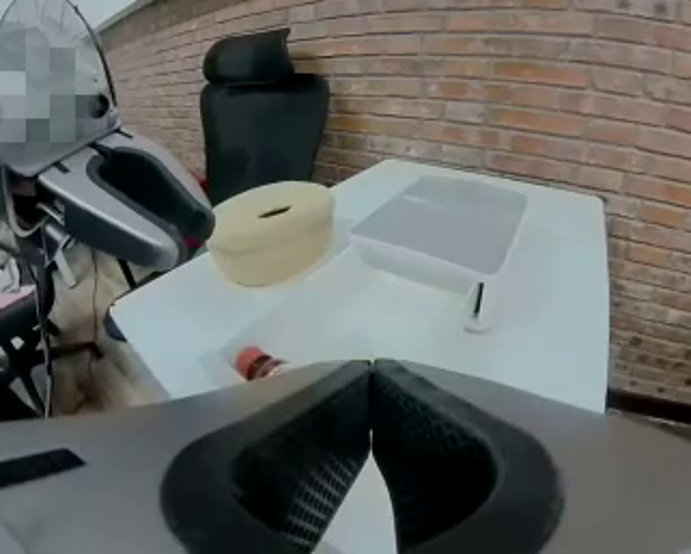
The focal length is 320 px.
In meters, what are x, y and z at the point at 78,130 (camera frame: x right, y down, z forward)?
(-0.185, -0.089, 0.173)

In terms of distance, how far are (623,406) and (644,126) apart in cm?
96.6

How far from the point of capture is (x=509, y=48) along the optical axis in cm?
60.1

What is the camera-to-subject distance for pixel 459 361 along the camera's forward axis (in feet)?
1.185

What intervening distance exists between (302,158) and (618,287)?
1022 mm

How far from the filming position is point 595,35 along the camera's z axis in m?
0.476

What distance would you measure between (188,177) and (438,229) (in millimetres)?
315

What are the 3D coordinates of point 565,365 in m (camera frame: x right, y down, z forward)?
(0.246, 0.111, 0.332)

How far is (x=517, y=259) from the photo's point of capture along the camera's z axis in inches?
19.55

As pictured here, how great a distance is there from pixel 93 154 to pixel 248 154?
91.4cm

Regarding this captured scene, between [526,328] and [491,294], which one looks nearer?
[491,294]

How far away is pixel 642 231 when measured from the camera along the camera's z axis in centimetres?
65.0

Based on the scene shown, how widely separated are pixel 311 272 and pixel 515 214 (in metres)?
0.326

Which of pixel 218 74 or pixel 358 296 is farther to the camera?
pixel 218 74

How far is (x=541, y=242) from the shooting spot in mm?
528

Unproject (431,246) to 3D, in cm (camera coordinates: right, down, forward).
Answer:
(10.6, -3.5, 39.4)

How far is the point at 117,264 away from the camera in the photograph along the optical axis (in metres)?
1.963

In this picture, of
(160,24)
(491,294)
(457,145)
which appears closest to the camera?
(491,294)

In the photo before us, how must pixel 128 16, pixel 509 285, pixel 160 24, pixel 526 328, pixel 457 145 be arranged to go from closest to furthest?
pixel 526 328, pixel 509 285, pixel 457 145, pixel 160 24, pixel 128 16

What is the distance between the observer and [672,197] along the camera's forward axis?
564mm

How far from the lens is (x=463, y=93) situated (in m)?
0.727

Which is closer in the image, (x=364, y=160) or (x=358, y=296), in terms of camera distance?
(x=358, y=296)

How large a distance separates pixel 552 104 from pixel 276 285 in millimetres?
744
